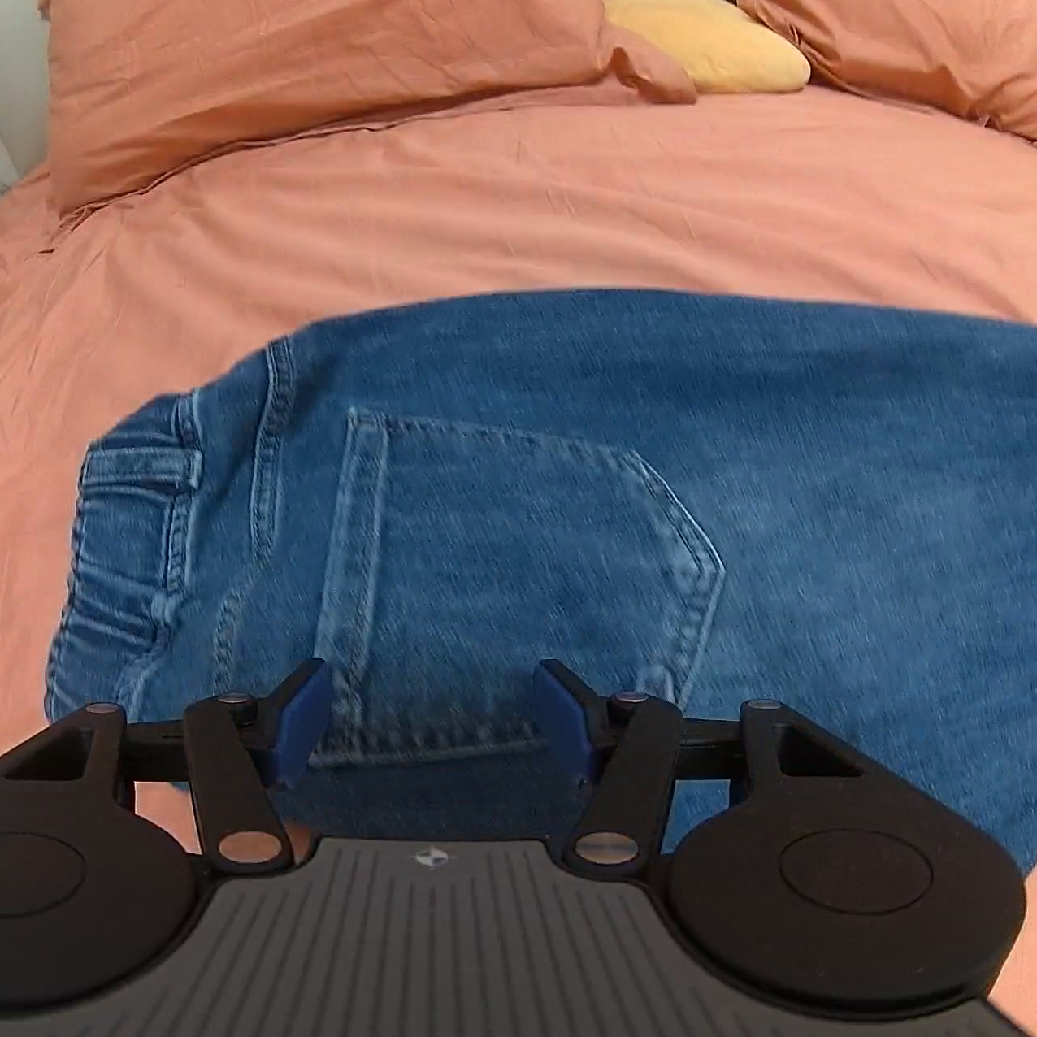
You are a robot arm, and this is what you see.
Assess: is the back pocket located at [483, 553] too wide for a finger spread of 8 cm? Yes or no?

yes

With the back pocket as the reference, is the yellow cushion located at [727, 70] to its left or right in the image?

right

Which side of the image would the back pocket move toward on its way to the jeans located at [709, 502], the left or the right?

right

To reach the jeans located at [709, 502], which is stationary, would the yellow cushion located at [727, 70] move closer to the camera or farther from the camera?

closer

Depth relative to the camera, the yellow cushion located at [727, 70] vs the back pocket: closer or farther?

farther

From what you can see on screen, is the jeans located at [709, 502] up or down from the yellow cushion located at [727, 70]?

down

